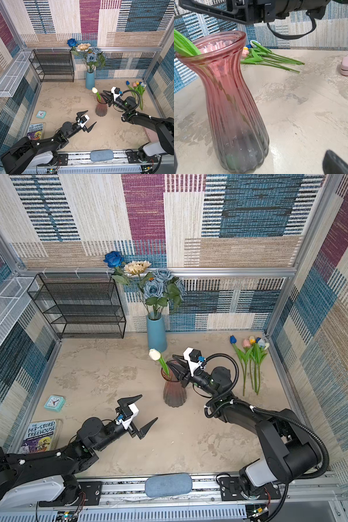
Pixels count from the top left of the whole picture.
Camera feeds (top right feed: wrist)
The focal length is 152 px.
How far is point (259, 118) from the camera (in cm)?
26.5
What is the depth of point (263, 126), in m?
0.27
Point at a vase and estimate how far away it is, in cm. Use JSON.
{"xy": [234, 105], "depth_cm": 22.2}
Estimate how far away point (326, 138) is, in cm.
29.0
